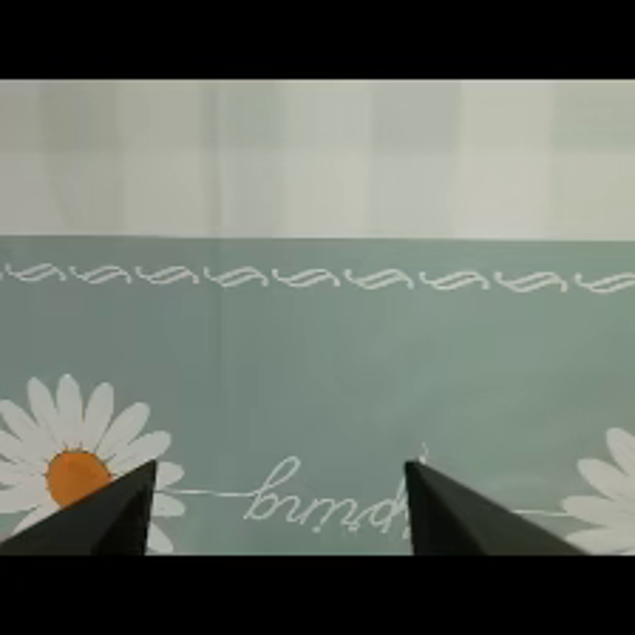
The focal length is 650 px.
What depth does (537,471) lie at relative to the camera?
13.00 inches

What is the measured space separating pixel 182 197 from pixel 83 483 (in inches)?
6.68

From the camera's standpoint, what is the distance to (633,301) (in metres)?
0.30

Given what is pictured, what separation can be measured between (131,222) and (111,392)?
0.09m

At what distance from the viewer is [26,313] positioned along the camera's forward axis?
0.35 m

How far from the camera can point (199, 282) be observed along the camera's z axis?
33.4cm

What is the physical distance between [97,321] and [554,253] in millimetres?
231

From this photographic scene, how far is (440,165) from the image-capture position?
30.3cm

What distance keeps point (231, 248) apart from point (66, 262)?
0.09 m

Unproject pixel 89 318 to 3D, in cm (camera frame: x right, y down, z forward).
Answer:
(-10.0, -1.8, 34.7)

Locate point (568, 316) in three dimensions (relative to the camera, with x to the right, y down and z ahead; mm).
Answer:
(140, -18, 311)

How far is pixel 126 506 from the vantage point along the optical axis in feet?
0.54

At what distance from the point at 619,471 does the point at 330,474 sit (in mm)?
143

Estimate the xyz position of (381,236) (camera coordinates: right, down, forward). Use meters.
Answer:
(0.051, -0.056, 0.316)

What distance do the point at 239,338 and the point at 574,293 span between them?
164 mm

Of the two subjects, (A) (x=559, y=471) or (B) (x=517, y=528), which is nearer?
(B) (x=517, y=528)

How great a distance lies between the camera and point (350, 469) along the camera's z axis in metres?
0.34

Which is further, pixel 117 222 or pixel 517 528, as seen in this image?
pixel 117 222

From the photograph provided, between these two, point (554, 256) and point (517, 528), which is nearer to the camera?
point (517, 528)

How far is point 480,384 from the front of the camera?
1.067 feet

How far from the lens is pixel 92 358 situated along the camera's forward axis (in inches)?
13.85
